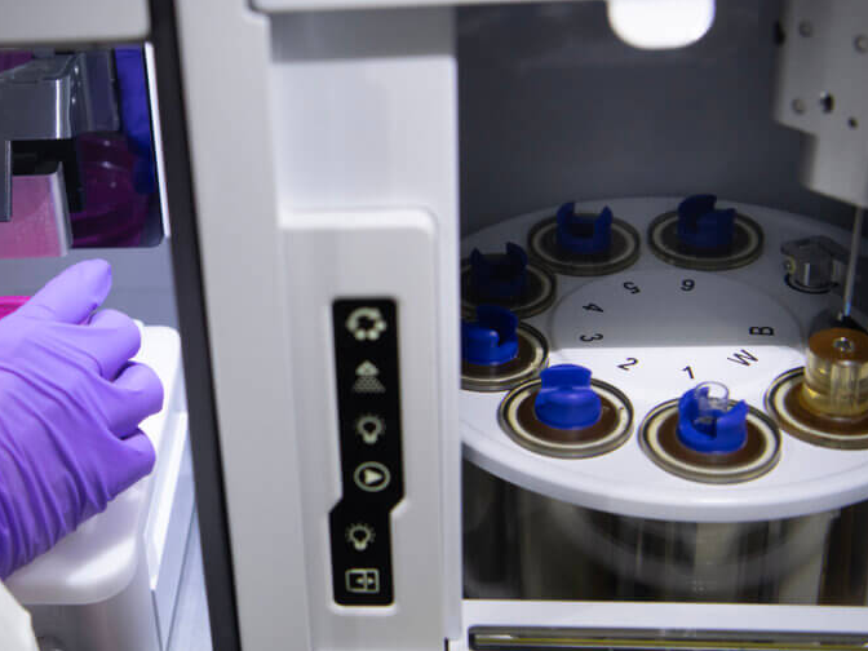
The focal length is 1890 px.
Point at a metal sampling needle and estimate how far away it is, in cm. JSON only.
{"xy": [851, 264], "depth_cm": 80.3}
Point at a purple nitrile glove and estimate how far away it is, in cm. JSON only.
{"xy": [9, 421], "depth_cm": 79.5}
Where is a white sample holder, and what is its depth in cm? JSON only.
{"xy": [96, 561], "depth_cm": 82.1}
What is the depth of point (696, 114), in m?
0.912
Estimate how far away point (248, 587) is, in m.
0.718
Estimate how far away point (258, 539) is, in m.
0.704
